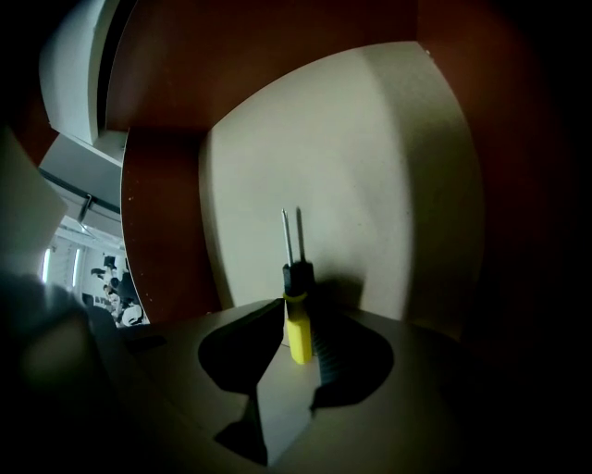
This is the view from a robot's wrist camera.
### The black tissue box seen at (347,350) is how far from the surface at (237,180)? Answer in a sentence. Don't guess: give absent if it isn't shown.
absent

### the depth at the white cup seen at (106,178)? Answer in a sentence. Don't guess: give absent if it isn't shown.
absent

